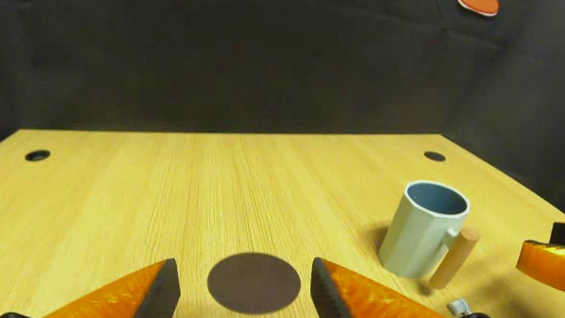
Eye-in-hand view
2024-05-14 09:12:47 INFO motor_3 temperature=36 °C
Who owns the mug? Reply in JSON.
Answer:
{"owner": null, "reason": "can't tell from the photo"}
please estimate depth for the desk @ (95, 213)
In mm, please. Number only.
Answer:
313
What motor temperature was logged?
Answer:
The logged motor temperature was 36 °C.
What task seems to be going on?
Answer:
Probably placing a mug on a coaster
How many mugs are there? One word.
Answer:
One
